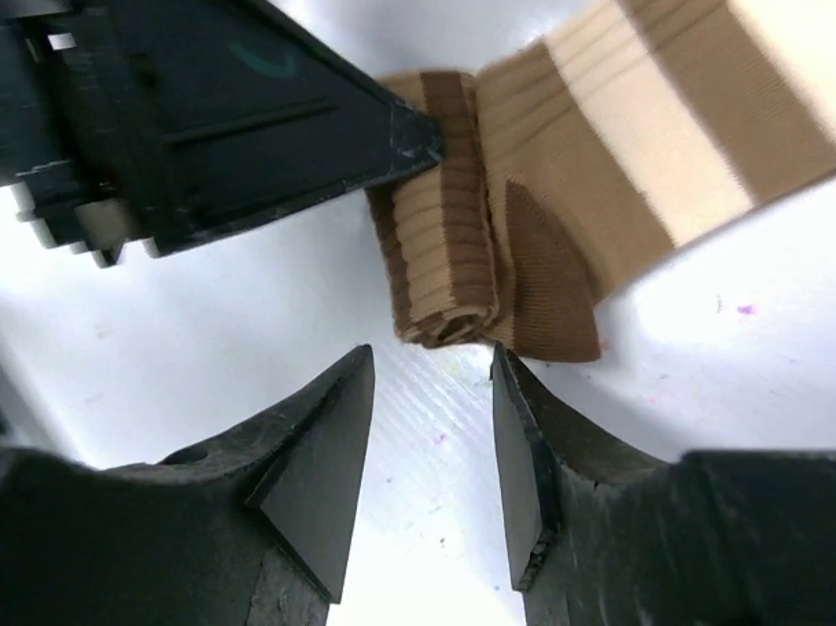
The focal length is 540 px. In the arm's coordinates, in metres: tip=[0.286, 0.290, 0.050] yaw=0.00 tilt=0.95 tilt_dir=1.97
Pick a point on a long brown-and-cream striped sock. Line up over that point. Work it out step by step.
Long brown-and-cream striped sock: at (706, 91)
Where the gripper would land: (476, 349)
Error right in the picture ≈ 0.066 m
Error up in the picture ≈ 0.073 m
Picture right, in the arm's axes = (cos(yaw), sin(yaw)) = (cos(0.00), sin(0.00)) = (1.000, 0.000)
Picture up, in the arm's axes = (-sin(yaw), cos(yaw)) = (0.000, 1.000)
Move = error right * picture right + error up * picture up = 0.066 * (1.000, 0.000) + 0.073 * (0.000, 1.000) = (0.066, 0.073) m
Goal = tip + move = (0.286, 0.290) + (0.066, 0.073) = (0.352, 0.363) m
Distance to move = sqrt(0.066^2 + 0.073^2) = 0.098 m
Lined up already (within 0.02 m)? 0.098 >= 0.02, so no
